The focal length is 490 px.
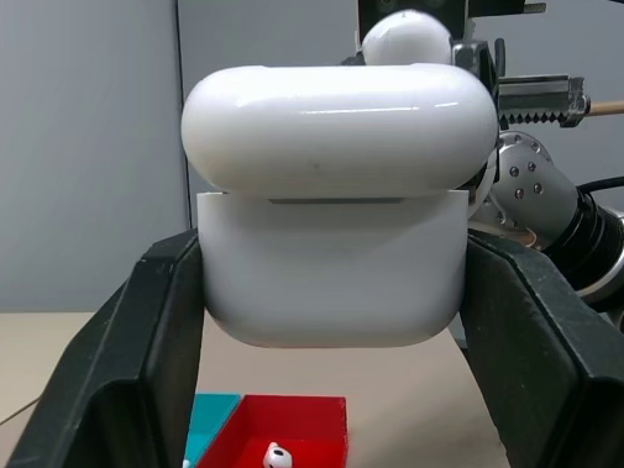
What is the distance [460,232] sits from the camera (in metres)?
0.087

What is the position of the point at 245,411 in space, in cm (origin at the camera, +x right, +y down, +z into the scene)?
(-4.6, 12.2, 33.4)

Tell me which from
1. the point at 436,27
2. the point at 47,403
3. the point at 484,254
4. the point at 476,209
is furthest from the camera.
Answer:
the point at 476,209

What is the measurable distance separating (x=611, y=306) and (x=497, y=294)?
0.258 metres

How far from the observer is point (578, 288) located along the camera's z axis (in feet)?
0.945

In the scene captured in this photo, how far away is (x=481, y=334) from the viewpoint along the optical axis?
0.281 feet

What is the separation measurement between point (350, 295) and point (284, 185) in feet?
0.077

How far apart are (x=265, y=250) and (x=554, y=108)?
0.161 m

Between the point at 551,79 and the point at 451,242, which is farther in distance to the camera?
the point at 551,79

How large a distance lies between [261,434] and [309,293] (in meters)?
0.279

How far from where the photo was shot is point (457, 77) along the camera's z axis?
0.249 ft

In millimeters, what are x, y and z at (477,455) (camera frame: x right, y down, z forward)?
(102, 137, 310)

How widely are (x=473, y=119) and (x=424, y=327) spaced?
0.037 metres

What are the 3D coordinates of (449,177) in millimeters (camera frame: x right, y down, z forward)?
(22, -9, 78)

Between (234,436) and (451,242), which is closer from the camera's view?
(451,242)

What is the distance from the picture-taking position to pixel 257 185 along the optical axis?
0.078 m

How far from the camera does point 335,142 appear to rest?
0.074 m

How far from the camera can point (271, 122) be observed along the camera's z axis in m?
0.072

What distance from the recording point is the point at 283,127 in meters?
0.073

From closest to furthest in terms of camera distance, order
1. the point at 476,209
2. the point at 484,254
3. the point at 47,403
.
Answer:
the point at 47,403 → the point at 484,254 → the point at 476,209

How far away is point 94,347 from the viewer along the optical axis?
0.204 feet

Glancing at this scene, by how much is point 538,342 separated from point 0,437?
42.7cm

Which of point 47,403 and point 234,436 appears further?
point 234,436
